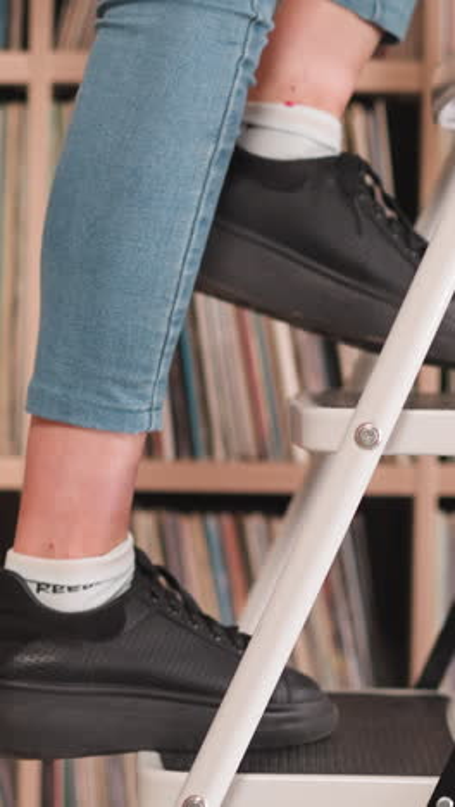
In the real world, the longest dimension of the cropped jeans hem located at (90, 412) is about 0.10 m.
